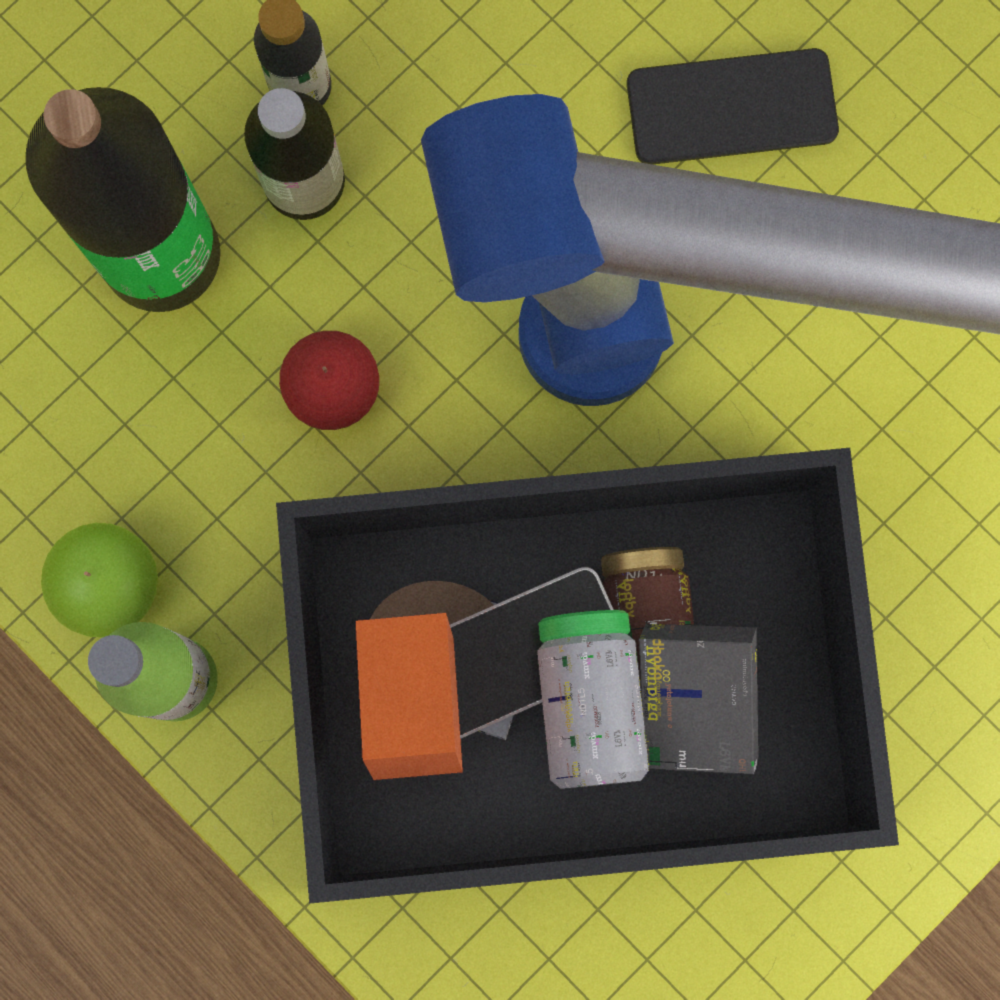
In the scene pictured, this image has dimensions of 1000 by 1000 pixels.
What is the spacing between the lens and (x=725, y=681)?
4.282 feet

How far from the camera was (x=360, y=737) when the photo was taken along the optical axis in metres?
1.42

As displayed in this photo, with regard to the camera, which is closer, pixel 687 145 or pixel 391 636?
pixel 391 636

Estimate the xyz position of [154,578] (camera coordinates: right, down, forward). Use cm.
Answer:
(-23.9, 5.4, 139.2)

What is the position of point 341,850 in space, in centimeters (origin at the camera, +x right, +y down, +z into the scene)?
(-11.1, 24.5, 140.6)

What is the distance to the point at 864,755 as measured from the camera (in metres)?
1.32

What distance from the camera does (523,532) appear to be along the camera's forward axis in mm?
1437

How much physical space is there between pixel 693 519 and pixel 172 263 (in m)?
0.41

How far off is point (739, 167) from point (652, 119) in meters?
0.07

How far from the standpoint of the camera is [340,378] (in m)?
1.39

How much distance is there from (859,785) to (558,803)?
210mm

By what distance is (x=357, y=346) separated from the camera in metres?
1.41

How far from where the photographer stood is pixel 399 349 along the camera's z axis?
4.784 feet

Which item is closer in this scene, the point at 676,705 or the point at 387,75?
the point at 676,705

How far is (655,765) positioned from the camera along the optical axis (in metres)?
1.34

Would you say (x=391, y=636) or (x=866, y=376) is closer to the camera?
(x=391, y=636)

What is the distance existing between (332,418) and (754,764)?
37.4 cm

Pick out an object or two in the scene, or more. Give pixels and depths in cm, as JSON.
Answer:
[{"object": "block", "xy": [408, 696], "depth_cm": 127.2}, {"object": "phone", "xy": [732, 106], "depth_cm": 147.4}]
